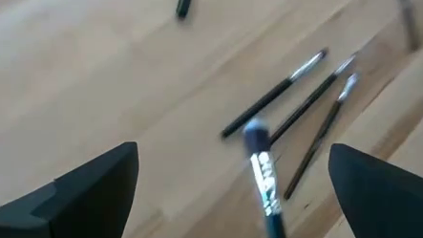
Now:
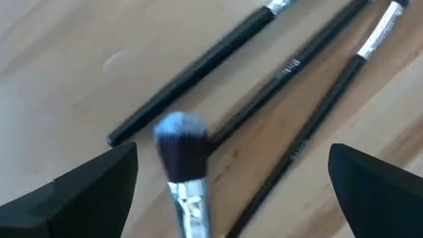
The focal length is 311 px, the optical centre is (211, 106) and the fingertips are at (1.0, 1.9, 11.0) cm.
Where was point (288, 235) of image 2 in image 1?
[322, 201]
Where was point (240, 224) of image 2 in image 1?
[291, 188]
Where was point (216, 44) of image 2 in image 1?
[267, 93]
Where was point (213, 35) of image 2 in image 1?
[265, 90]
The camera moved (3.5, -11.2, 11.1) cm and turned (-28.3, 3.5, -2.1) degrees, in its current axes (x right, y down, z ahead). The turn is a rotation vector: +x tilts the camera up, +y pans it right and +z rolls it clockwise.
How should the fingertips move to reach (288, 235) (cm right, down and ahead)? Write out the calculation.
In image 1: (322, 201)
Lens distortion: small
With the camera's turn undone = (322, 201) rotated by (28.3, -3.5, 2.1) degrees = (297, 47)
Parallax in y = 47 - 235 = -188 px
Pixels from centre = 47 - 106 = -59 px
Depth = (focal length * move down - pixels from centre * move ahead) / parallax = (311 * (-11.2) - (-59) * 11.1) / (-188) = (-3483.2 - (-654.9)) / (-188) = -2828.3 / (-188) = 15.0 cm
Right of the camera = (x - centre x) * depth / focal length = (288 - 211) * 15.0 / 311 = 3.7 cm
Down from the camera = (y - centre y) * depth / focal length = (235 - 106) * 15.0 / 311 = 6.2 cm
Offset = (right, down, depth) - fingertips = (3.7, 6.2, 15.0) - (1.0, 1.9, 11.0) = (2.7, 4.3, 4.0) cm
Between the fingers? no
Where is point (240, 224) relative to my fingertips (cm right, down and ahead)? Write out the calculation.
In image 1: (291, 188)
Lens distortion: small
With the camera's turn undone = (291, 188) rotated by (28.3, -3.5, 2.1) degrees = (270, 34)
Parallax in y = 34 - 224 = -190 px
Pixels from centre = 34 - 106 = -72 px
Depth = (focal length * move down - pixels from centre * move ahead) / parallax = (311 * (-11.2) - (-72) * 11.1) / (-190) = (-3483.2 - (-799.2)) / (-190) = -2684 / (-190) = 14.1 cm
Right of the camera = (x - centre x) * depth / focal length = (240 - 211) * 14.1 / 311 = 1.3 cm
Down from the camera = (y - centre y) * depth / focal length = (224 - 106) * 14.1 / 311 = 5.3 cm
Offset = (right, down, depth) - fingertips = (1.3, 5.3, 14.1) - (1.0, 1.9, 11.0) = (0.3, 3.4, 3.1) cm
Between the fingers? no
